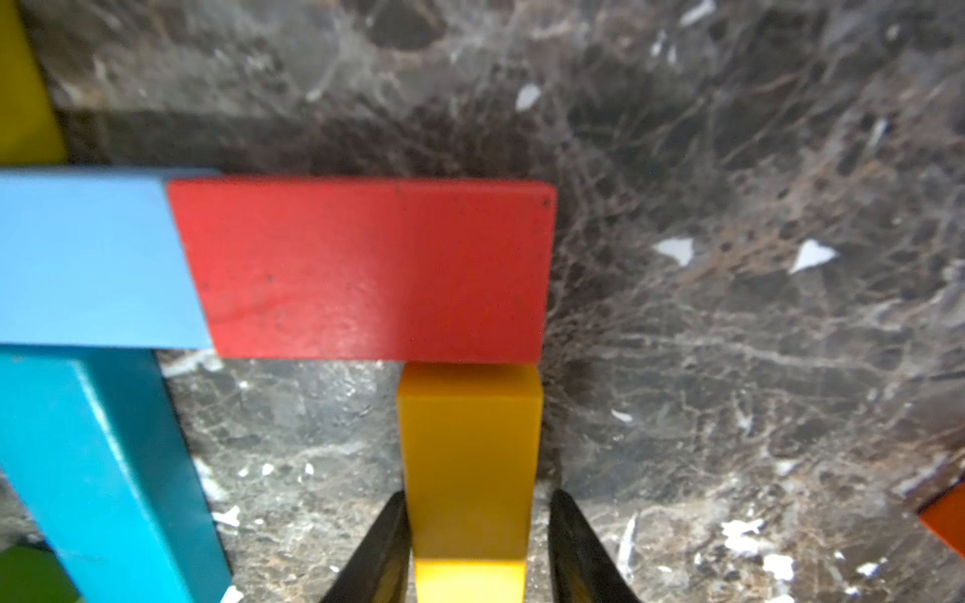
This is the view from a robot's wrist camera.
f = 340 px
How far away from the fingertips is the red block @ 365,272? Use a full sentence.
Distance from the claw tips to the red block @ 365,272 is estimated at 7.1 centimetres.
From the camera's perspective on the wrist, up or down to point at the short orange-yellow block @ 471,444? Use a full sentence.
Pointing the TCP at the short orange-yellow block @ 471,444 means moving it in the image up.
Estimate how far from the lens the short orange-yellow block @ 471,444 is. Use a full sentence.
The short orange-yellow block @ 471,444 lies at roughly 6.9 centimetres from the camera.
